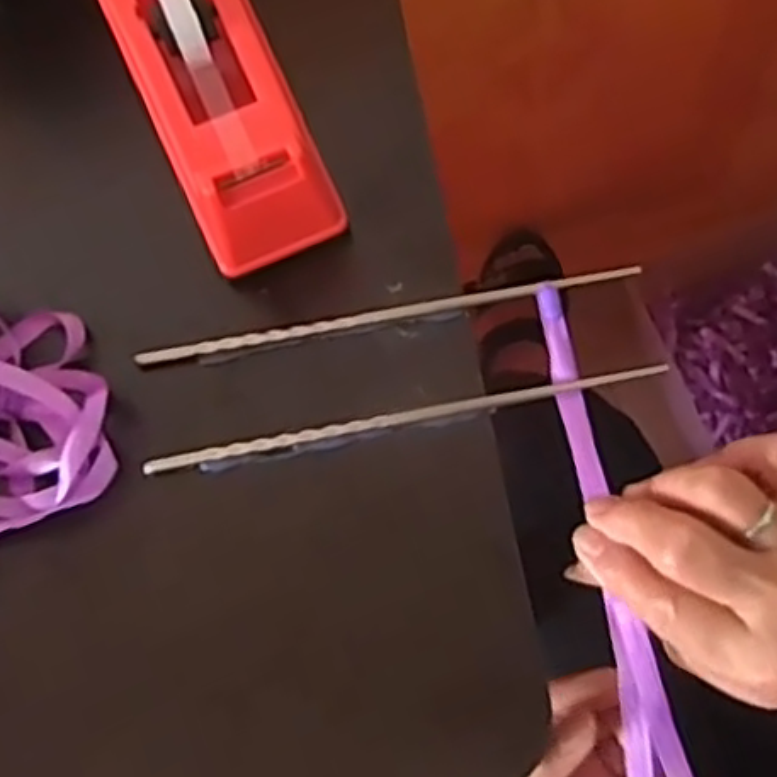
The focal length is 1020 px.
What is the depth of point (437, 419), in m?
0.44
